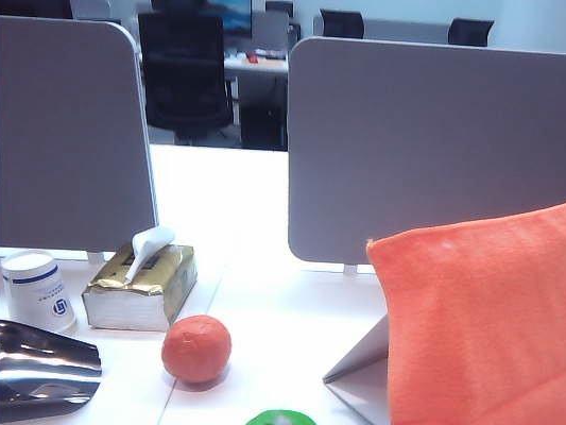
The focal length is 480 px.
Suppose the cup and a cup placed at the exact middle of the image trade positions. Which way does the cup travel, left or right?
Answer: left
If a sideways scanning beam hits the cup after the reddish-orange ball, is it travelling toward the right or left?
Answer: left
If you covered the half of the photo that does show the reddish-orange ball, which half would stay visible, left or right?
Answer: right
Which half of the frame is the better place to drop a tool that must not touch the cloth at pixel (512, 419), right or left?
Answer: left
